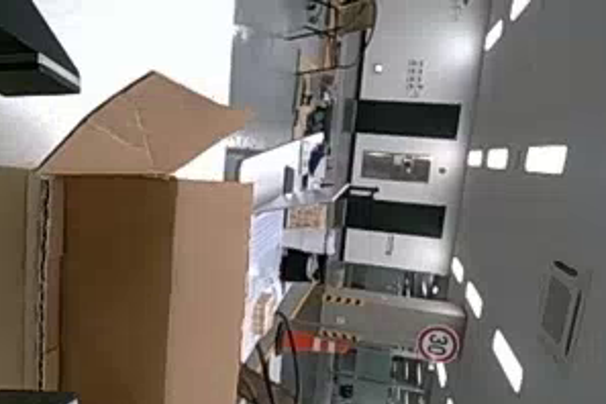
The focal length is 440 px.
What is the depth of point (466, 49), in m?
9.537
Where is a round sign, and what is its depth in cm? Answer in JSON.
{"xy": [437, 339], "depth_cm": 491.6}
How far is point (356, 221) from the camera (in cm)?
1112.8
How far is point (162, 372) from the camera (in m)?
0.345
